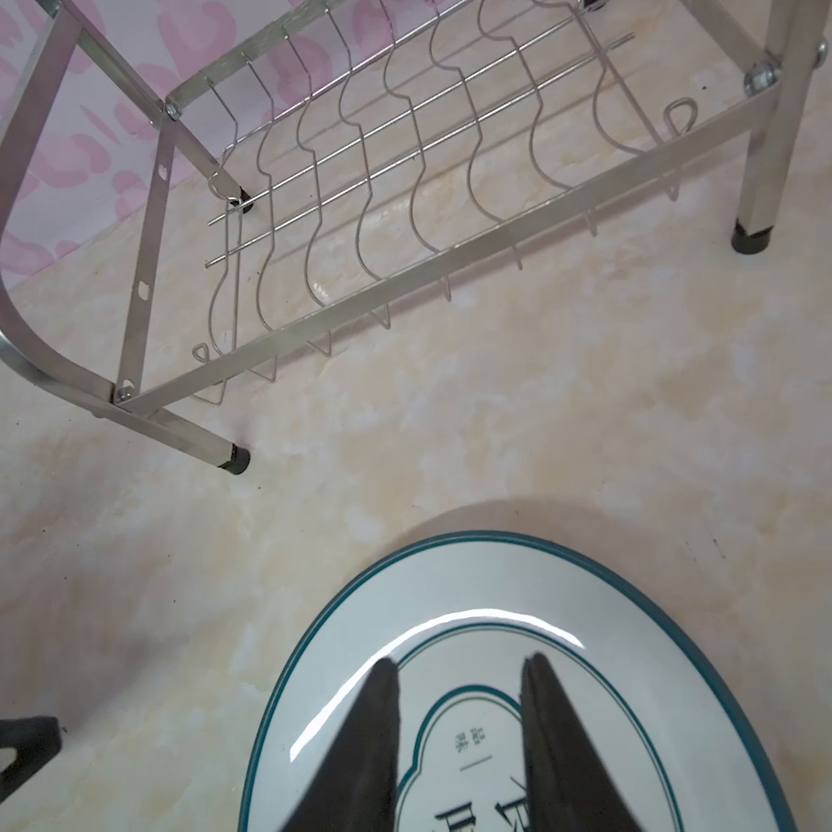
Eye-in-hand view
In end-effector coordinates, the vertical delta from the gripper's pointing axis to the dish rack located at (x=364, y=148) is 10.1 centimetres up.
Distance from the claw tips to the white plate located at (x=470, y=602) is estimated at 10.8 centimetres.
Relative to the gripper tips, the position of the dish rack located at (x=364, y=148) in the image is higher.
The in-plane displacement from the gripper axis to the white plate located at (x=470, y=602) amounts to 0.9 centimetres right and 6.8 centimetres down.
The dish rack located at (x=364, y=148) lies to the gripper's left.
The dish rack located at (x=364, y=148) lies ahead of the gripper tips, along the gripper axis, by 35.6 centimetres.
